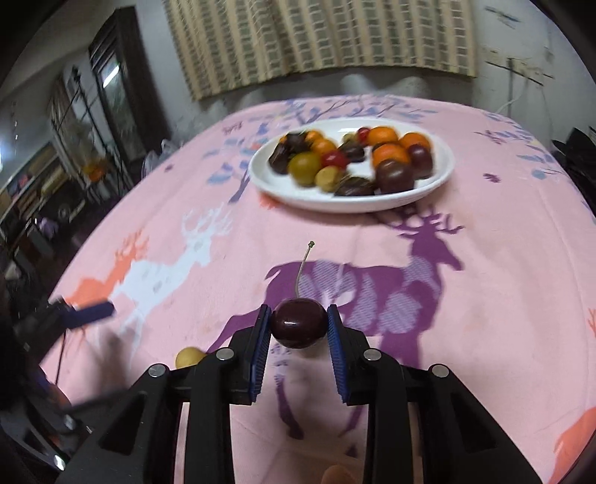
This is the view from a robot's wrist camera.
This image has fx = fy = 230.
Q: depth check: the spot at pixel (339, 260) vs the spot at pixel (365, 434), which is farther
[A] the spot at pixel (365, 434)
[B] the spot at pixel (339, 260)
A: B
Q: From this vantage point, how far off is the spot at pixel (290, 203)?
[A] 8.4 inches
[B] 17.3 inches
A: A
Q: Report the depth value at the spot at pixel (212, 133).
[A] 33.0 inches
[B] 21.2 inches
A: B
Q: Kindly provide the distance between the spot at pixel (339, 260) and the spot at pixel (176, 144).
[A] 60.2 inches
[B] 31.1 inches
A: A
Q: What's the camera's distance to the spot at pixel (176, 144)?
[A] 103.0 inches
[B] 463.9 inches
[C] 48.6 inches
[D] 218.6 inches
A: C
Q: What's the camera depth reading for the spot at pixel (415, 273)?
[A] 17.1 inches
[B] 6.2 inches
[C] 10.3 inches
A: B
